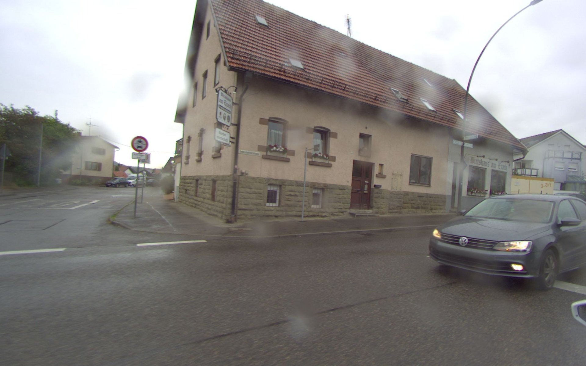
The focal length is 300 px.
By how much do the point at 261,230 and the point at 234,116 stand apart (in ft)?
13.6

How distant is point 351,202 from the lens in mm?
14176

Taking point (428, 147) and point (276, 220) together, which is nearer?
point (276, 220)

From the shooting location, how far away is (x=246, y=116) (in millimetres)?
11170

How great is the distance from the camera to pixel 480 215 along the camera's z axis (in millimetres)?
4846

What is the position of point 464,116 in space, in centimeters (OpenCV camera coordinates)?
(907, -354, 1614)

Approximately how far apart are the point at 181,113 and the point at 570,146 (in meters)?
55.6

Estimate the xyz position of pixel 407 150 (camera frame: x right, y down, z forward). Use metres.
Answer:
(5.87, -1.76, 15.70)

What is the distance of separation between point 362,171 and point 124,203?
12.7m

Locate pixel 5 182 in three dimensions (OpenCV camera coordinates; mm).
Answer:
(-23515, -188, 24400)

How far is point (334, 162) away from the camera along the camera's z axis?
43.8ft

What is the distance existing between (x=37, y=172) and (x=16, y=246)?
28.9 meters

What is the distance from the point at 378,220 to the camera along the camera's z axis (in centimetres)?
1258

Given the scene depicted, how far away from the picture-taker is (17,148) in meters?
27.3

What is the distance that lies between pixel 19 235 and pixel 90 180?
47391 millimetres

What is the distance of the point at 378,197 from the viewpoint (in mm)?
14712

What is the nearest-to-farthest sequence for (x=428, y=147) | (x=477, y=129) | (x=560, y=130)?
(x=428, y=147), (x=477, y=129), (x=560, y=130)

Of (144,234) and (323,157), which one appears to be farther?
(323,157)

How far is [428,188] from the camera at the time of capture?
16744 mm

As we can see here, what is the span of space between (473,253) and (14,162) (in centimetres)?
3742

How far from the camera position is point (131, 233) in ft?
27.8

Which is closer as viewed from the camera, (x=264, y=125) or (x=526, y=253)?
(x=526, y=253)

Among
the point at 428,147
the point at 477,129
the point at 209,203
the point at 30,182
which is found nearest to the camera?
the point at 209,203
